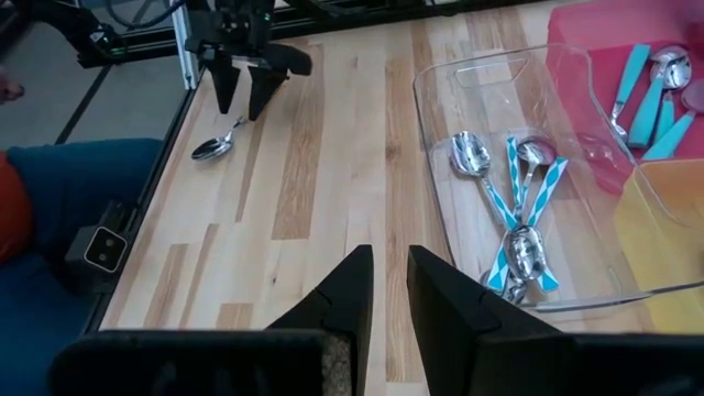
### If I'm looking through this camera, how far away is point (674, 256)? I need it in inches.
10.4 inches.

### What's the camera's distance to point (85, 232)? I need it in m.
0.405 metres.

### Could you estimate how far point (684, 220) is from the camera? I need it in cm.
34.0 centimetres.

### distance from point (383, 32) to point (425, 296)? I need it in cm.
61.1 centimetres.

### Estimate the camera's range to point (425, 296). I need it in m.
0.084 metres.

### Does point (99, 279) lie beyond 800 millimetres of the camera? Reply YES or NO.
NO.

